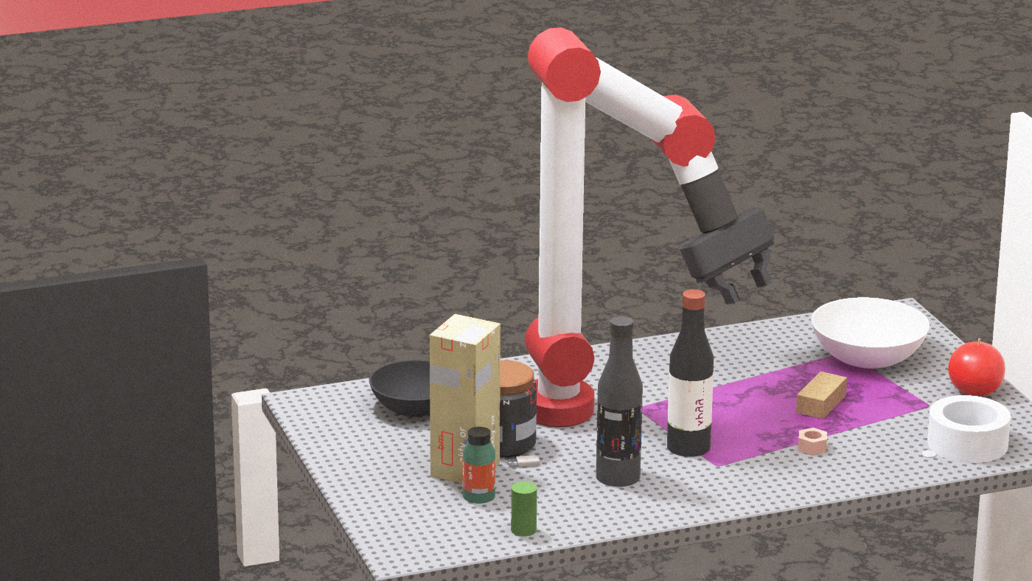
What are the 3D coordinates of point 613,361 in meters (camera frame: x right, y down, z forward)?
(0.129, 0.094, 3.861)

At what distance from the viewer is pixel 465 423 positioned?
3.883 m

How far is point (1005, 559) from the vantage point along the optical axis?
4.639 metres

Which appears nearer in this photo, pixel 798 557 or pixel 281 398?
pixel 281 398

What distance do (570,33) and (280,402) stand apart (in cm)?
68.5

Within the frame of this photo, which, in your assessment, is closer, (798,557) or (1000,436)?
(1000,436)

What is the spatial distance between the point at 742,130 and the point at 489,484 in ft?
12.762

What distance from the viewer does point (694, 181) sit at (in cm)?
408.4

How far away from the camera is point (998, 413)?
4017mm

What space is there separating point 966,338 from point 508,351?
1.022m

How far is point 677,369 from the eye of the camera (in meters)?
3.952

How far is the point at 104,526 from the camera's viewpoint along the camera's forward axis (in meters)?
5.319

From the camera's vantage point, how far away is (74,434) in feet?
17.142

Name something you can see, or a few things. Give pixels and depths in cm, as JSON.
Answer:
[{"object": "cylinder", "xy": [523, 509], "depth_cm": 377.7}, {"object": "bowl", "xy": [870, 331], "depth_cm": 433.5}]

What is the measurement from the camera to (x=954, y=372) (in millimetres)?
4152

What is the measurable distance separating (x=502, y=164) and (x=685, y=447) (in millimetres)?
3479

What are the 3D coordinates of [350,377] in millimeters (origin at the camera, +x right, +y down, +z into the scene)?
(-357, 187, 6299)

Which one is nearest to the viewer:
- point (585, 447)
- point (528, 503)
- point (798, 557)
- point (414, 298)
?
point (528, 503)
